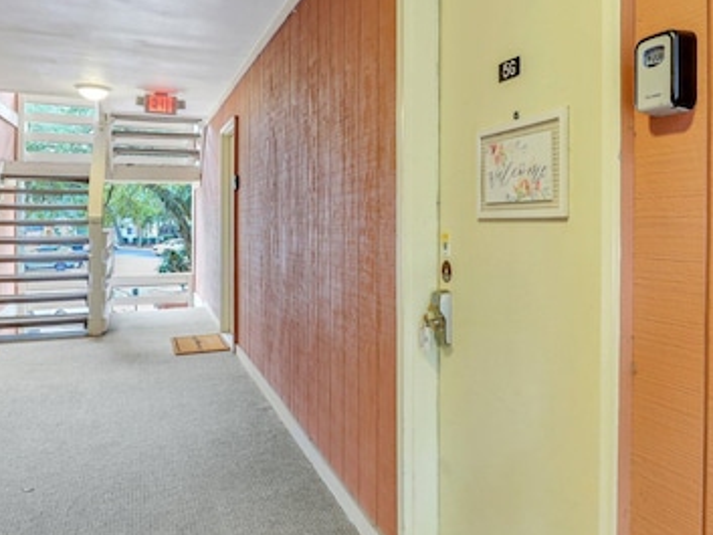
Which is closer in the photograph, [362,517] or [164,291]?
[362,517]

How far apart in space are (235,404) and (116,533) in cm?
156

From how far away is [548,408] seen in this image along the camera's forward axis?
1.30 meters

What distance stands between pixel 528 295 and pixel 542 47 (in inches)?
22.5

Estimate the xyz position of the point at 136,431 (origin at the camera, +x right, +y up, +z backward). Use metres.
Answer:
(-1.13, -0.85, -3.46)

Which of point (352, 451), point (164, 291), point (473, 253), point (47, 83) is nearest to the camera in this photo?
point (473, 253)

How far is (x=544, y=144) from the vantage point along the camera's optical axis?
49.4 inches

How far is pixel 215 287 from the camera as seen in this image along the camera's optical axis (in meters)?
6.97

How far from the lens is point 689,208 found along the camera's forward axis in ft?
2.62

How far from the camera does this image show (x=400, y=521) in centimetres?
186

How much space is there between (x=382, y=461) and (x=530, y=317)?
3.01 feet

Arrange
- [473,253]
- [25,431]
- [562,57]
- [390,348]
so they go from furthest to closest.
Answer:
[25,431] → [390,348] → [473,253] → [562,57]

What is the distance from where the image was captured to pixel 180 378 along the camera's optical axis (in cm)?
456

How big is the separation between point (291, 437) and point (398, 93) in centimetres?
212

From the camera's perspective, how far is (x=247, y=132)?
4.68 meters

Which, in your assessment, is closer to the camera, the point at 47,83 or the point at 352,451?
the point at 352,451

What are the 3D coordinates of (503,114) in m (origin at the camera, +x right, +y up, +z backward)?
(0.37, 0.38, -1.41)

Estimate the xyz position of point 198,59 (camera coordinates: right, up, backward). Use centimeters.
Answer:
(-115, 156, -451)

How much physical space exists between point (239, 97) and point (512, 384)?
167 inches

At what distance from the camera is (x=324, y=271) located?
2696mm

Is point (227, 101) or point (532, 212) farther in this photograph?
point (227, 101)

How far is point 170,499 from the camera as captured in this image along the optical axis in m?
2.61

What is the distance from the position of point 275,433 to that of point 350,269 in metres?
1.43
